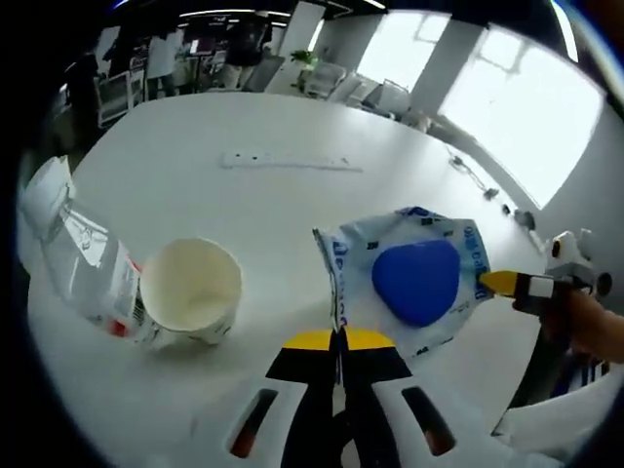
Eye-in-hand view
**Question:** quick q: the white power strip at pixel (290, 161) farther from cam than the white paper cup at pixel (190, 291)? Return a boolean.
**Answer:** True

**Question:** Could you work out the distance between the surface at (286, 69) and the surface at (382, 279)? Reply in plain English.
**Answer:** The straight-line distance between the surface at (286, 69) and the surface at (382, 279) is 3.258 m.

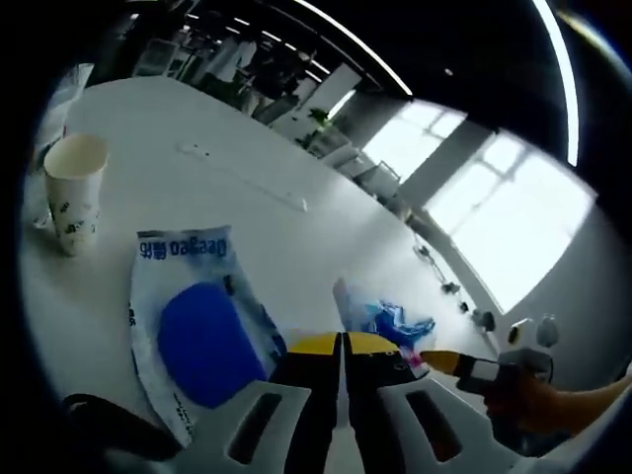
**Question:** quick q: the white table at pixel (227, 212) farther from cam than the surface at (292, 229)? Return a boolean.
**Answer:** False

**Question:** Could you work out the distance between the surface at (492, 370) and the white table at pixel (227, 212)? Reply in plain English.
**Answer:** The straight-line distance between the surface at (492, 370) and the white table at pixel (227, 212) is 0.383 m.

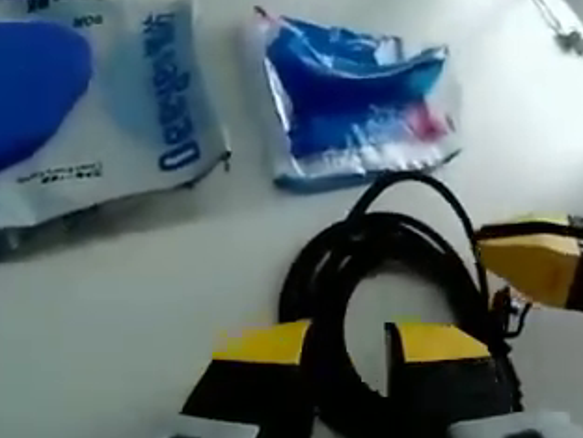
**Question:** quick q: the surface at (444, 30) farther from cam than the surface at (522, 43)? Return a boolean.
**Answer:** False

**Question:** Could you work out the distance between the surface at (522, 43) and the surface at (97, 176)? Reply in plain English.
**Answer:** The straight-line distance between the surface at (522, 43) and the surface at (97, 176) is 0.571 m.

